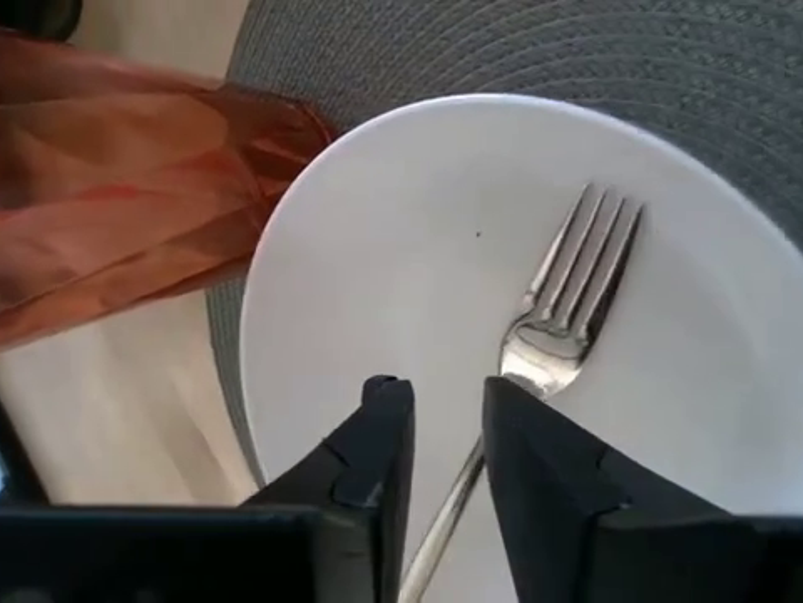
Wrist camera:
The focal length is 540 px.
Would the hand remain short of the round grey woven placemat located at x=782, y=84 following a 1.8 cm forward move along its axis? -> yes
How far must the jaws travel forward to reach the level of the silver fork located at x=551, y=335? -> 5.5 cm
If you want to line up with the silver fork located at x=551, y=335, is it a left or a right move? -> right
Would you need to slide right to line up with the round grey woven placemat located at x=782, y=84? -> yes
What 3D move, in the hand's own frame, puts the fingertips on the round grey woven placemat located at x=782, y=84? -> right 8.2 cm, up 6.2 cm, forward 4.4 cm
